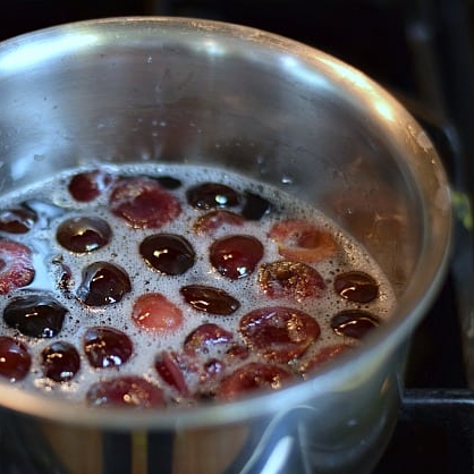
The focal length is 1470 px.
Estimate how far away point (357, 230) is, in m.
0.460
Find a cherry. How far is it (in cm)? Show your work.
Position in the image: (279, 332)
Edge pixels: (238, 328), (318, 335)
Apparent span = √((318 − 238)² + (335 − 328)²) = 80 px
Real span ≈ 2.3 cm
Distance = focal length × real span / apparent span = 1470 × 2.3 / 80 = 42.3 cm
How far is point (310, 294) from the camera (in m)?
0.442
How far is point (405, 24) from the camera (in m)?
0.579
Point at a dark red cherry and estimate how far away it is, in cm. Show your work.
Position in the image: (126, 392)
Edge pixels: (86, 392), (162, 394)
Apparent span = √((162 − 86)² + (394 − 392)²) = 76 px
Real span ≈ 2.1 cm
Distance = focal length × real span / apparent span = 1470 × 2.1 / 76 = 40.6 cm
